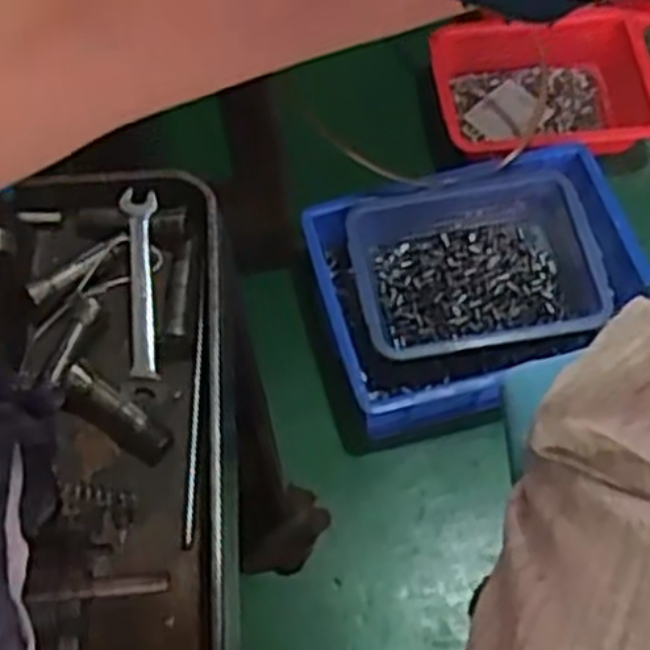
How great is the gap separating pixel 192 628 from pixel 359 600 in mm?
690

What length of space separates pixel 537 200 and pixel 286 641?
643 mm

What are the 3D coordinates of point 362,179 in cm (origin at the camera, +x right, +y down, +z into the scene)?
(5.0, -19.4, 133.4)

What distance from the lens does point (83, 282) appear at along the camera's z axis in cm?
65.1

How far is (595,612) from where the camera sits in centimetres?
35.6

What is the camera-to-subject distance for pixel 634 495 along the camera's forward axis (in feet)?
1.249

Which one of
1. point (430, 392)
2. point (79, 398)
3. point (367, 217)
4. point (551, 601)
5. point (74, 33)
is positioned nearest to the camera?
point (74, 33)

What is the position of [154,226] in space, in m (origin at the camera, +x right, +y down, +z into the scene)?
(-0.112, -0.065, 0.662)

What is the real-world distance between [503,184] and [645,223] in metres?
0.285

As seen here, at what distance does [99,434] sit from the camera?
0.617m

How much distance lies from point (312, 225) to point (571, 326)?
1.208 ft

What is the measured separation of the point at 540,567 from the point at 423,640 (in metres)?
0.858

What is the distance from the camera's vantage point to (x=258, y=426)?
129.3 centimetres

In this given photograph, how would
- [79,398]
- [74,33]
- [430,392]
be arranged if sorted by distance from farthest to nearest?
[430,392]
[79,398]
[74,33]

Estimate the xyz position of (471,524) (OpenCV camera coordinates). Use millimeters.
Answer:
(183, 248, 1258)

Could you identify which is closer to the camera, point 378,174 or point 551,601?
point 551,601

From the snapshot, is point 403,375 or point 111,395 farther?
point 403,375

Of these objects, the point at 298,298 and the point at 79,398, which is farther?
the point at 298,298

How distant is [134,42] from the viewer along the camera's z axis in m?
0.261

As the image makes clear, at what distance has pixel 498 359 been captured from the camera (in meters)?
1.261

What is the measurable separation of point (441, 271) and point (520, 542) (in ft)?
3.153

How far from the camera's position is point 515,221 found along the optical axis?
1.373m

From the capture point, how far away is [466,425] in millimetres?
1322
